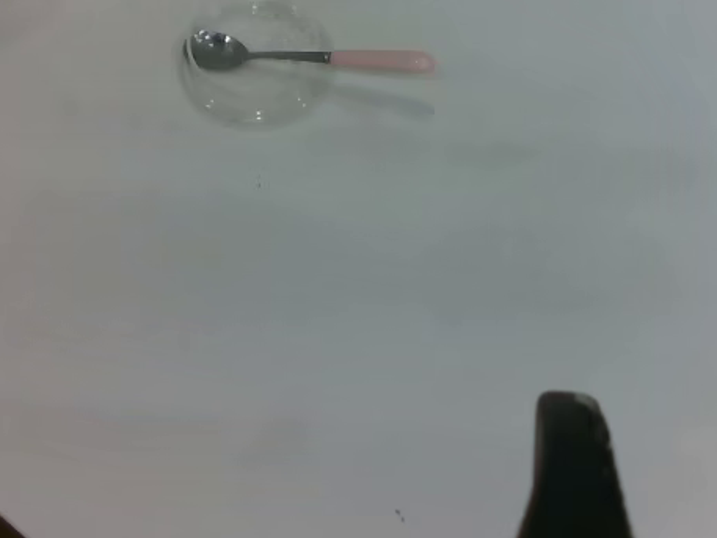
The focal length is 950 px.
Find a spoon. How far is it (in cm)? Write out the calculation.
Pixel: (218, 52)
Opposite edges: (189, 48), (427, 72)
Size in pixels = sqrt((427 - 189)^2 + (72 - 48)^2) = 239 px
Physical size: about 13.7 cm
Distance from the camera = focal length * physical size / size in pixels = 950 * 13.7 / 239 = 54.5 cm
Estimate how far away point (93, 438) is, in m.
0.45
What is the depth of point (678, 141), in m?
0.55
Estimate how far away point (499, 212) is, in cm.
51.6
